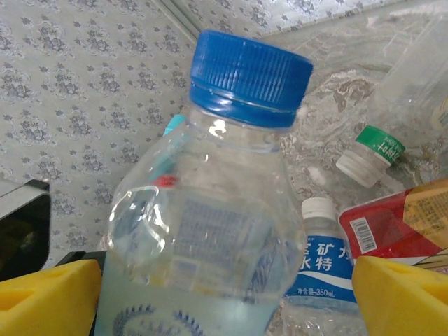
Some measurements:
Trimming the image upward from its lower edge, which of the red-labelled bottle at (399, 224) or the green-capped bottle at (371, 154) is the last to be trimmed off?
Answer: The green-capped bottle.
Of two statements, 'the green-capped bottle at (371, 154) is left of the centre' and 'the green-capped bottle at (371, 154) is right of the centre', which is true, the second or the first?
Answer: The second.
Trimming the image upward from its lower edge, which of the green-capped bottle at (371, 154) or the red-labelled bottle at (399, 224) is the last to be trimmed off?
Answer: The green-capped bottle.
